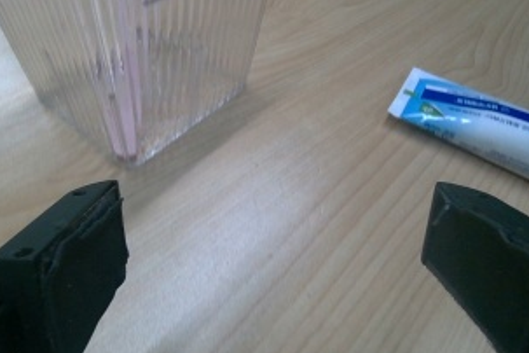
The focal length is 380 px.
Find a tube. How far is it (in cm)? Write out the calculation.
Pixel: (517, 137)
Endpoints: (502, 168), (528, 113)
Apparent span = √((528 - 502)² + (168 - 113)²) = 61 px
Real span ≈ 3.6 cm
Distance from the camera = focal length · real span / apparent span = 380 · 3.6 / 61 = 22.4 cm
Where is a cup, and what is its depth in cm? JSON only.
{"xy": [133, 69], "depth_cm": 15.3}
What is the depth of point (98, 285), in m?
0.088
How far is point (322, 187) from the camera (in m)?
0.208
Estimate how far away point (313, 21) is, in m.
0.290
